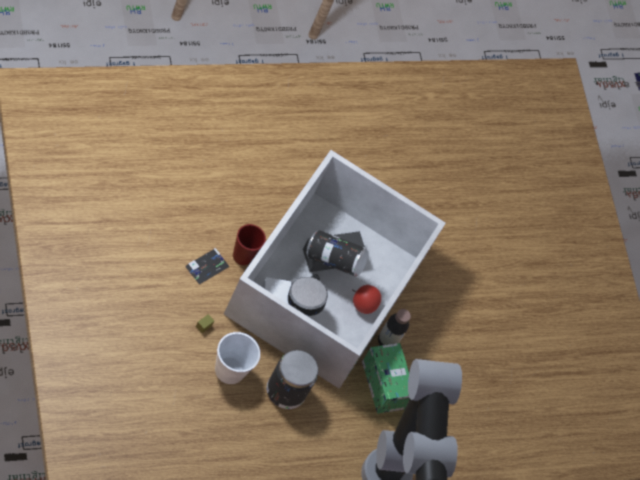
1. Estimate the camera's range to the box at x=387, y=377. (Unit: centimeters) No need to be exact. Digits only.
473
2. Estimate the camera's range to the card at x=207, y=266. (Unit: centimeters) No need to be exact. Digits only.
484
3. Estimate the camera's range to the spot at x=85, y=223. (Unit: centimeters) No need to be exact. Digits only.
482
